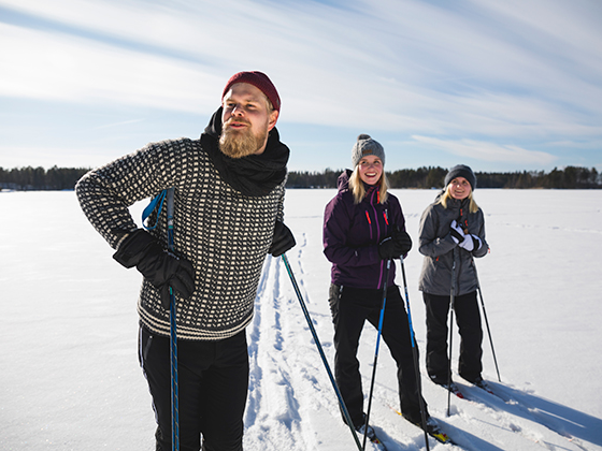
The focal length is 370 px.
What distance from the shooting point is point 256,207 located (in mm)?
1770

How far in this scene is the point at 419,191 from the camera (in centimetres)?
5312

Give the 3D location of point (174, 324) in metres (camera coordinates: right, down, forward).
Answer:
(-0.54, 0.42, 1.60)

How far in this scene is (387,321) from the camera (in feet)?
9.15

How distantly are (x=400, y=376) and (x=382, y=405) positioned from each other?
416 millimetres

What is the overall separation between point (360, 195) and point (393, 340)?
3.70 ft

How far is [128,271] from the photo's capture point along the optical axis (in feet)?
25.2

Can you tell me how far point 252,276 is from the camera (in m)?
1.84

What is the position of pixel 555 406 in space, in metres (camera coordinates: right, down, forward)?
(2.08, 1.48, 3.00)

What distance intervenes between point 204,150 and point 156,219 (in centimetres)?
40

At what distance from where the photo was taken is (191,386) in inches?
67.3

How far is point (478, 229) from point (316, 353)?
2.06 m

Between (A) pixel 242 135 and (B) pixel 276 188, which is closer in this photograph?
(A) pixel 242 135

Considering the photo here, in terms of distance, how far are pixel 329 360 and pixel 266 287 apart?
2.92m

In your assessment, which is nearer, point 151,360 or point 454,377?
point 151,360

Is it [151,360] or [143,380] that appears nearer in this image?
[151,360]

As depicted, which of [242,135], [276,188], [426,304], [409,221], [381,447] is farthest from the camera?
[409,221]

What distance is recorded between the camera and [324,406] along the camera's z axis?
298 centimetres

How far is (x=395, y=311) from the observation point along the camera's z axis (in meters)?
2.79

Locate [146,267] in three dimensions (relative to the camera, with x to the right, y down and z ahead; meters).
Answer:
(-0.63, 0.17, 1.53)

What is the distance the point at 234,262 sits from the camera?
1.72 m

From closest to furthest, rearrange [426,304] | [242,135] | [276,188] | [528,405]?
[242,135], [276,188], [528,405], [426,304]

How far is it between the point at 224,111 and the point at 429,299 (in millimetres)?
2707
